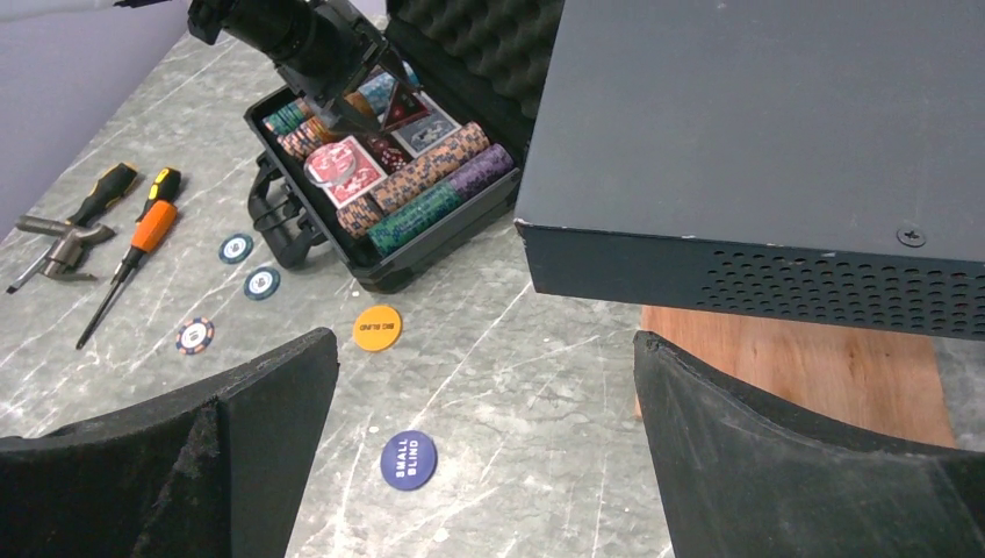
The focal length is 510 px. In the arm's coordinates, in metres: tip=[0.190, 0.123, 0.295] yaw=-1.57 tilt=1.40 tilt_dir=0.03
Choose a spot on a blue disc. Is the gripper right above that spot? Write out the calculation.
Blue disc: at (408, 459)
Going straight down, the gripper lands at: (561, 483)
Gap right in the picture ≈ -0.127 m
Gap up in the picture ≈ 0.020 m
Picture right, in the arm's axes = (cos(yaw), sin(yaw)) = (cos(-1.57), sin(-1.57)) = (0.001, -1.000)
Picture up, in the arm's axes = (-sin(yaw), cos(yaw)) = (1.000, 0.001)
Move = gap right * picture right + gap up * picture up = -0.127 * (0.001, -1.000) + 0.020 * (1.000, 0.001) = (0.020, 0.127) m
Target = tip + move = (0.190, 0.123) + (0.020, 0.127) = (0.210, 0.250) m
Distance to move = sqrt(0.020^2 + 0.127^2) = 0.129 m
Lined up (within 0.02 m)? 0.129 >= 0.02, so no
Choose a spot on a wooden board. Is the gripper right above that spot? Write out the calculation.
Wooden board: at (856, 374)
Going straight down, the gripper lands at: (561, 483)
Gap right in the picture ≈ 0.234 m
Gap up in the picture ≈ 0.072 m
Picture right, in the arm's axes = (cos(yaw), sin(yaw)) = (cos(-1.57), sin(-1.57)) = (0.001, -1.000)
Picture up, in the arm's axes = (-sin(yaw), cos(yaw)) = (1.000, 0.001)
Move = gap right * picture right + gap up * picture up = 0.234 * (0.001, -1.000) + 0.072 * (1.000, 0.001) = (0.072, -0.234) m
Target = tip + move = (0.190, 0.123) + (0.072, -0.234) = (0.262, -0.111) m
Distance to move = sqrt(0.072^2 + (-0.234)^2) = 0.245 m
Lined up (within 0.02 m)? 0.245 >= 0.02, so no
